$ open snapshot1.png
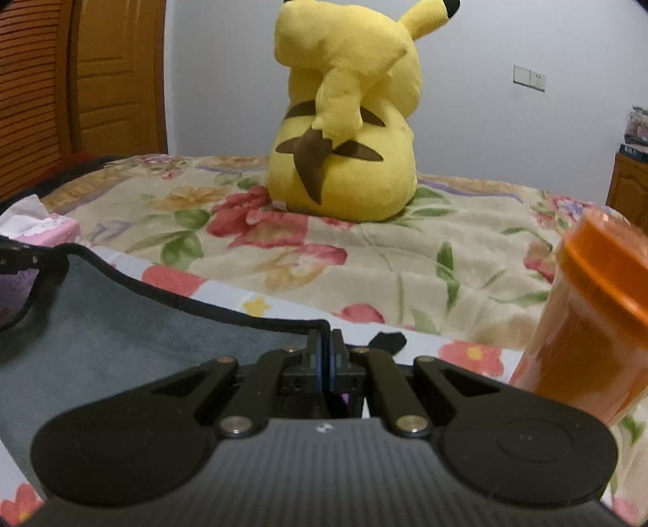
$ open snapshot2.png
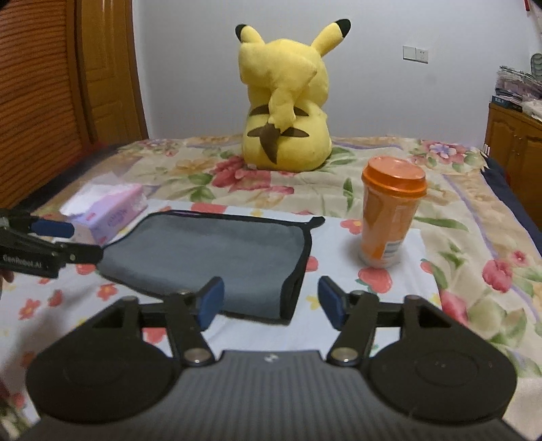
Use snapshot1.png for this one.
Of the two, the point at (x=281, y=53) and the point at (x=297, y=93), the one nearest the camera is the point at (x=281, y=53).
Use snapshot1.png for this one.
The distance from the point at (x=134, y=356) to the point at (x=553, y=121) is 162.3 cm.
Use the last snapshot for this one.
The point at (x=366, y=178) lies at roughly 27.4 cm from the camera.
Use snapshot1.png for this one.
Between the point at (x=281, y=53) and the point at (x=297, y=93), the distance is 7.4 cm.
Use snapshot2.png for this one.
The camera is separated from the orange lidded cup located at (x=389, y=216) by 26.8 cm.
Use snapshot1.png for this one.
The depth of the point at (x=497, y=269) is 33.2 cm.
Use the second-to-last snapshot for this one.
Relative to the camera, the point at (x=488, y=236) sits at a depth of 40.6 cm.
